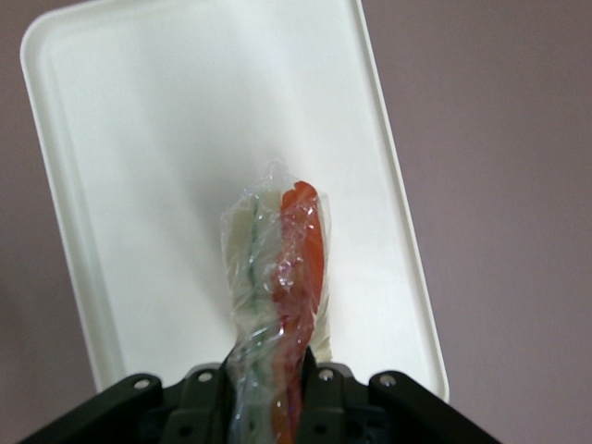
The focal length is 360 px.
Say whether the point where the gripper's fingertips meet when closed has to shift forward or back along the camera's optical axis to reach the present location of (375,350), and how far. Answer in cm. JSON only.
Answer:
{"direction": "forward", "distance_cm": 12.5}

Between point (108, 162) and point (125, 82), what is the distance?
0.07 m

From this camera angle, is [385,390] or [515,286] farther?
[515,286]

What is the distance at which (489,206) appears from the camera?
27.7 centimetres

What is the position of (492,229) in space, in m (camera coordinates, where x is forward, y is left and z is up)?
(0.277, -0.151, -0.006)

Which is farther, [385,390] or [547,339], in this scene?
[547,339]

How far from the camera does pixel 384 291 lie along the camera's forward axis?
11.01 inches

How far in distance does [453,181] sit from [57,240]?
0.32m

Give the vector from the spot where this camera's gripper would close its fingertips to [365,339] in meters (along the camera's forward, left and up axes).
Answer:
(0.125, -0.062, -0.039)

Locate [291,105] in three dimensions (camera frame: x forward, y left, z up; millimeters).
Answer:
(282, 6, 92)

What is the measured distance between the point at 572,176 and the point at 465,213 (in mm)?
87

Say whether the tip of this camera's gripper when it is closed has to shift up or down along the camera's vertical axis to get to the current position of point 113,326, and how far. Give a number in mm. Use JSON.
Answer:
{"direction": "down", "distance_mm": 32}

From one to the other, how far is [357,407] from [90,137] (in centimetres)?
29.5

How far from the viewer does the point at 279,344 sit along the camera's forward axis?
13.7 centimetres

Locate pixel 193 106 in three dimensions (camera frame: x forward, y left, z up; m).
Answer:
(0.285, 0.085, 0.093)

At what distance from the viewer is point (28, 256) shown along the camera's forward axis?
0.959 ft

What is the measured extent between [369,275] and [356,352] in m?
0.06

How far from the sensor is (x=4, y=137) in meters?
0.29

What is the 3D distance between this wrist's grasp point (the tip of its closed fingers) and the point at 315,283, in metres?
0.03

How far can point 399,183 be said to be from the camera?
27.6cm

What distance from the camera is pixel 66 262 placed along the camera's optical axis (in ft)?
0.95

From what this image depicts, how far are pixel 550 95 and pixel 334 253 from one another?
0.21 m

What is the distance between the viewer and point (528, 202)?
0.905ft

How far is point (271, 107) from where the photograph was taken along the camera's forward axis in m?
0.28
